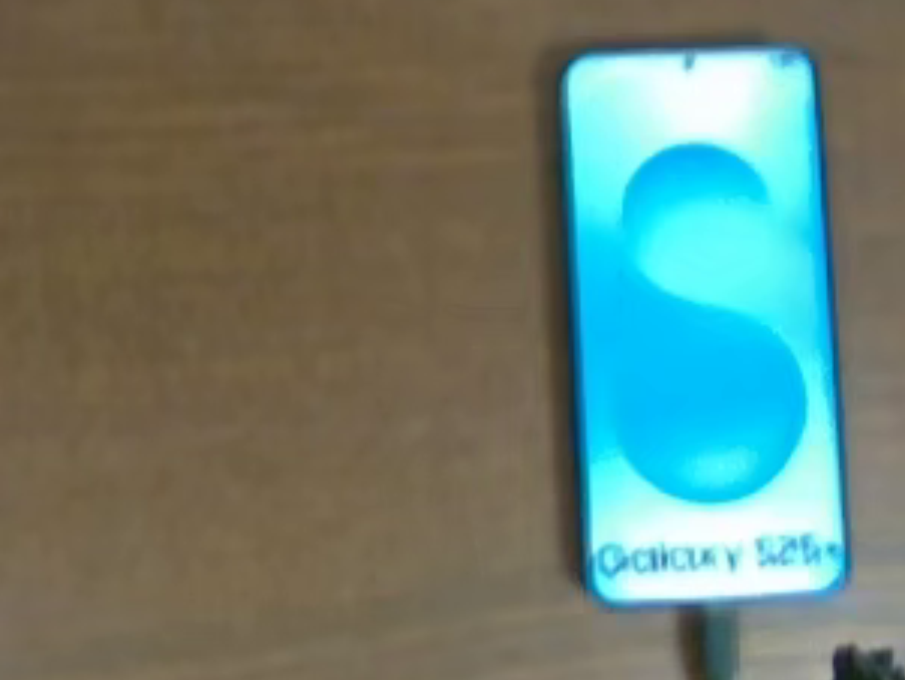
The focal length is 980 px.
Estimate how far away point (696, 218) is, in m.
0.28
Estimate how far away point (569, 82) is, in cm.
28.1
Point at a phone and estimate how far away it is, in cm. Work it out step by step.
Pixel: (693, 133)
Edge pixels: (687, 48), (718, 601)
Size in pixels = √((718 - 687)² + (601 - 48)²) = 554 px
Real size ≈ 15.8 cm
Distance = focal length × real size / size in pixels = 980 × 15.8 / 554 = 27.9 cm
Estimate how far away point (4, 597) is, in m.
0.28
